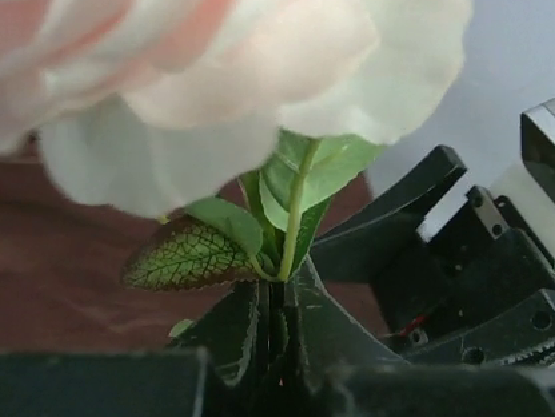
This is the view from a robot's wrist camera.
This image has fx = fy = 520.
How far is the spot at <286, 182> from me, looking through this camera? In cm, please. 10.6 cm
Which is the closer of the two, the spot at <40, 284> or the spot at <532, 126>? the spot at <532, 126>
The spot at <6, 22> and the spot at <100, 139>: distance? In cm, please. 1.9 cm
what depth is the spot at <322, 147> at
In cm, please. 10.4 cm
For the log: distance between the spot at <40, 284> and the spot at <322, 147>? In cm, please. 37.9 cm
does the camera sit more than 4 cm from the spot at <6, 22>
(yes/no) yes
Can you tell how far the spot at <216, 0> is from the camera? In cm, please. 6.2 cm
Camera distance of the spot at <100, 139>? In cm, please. 7.4 cm
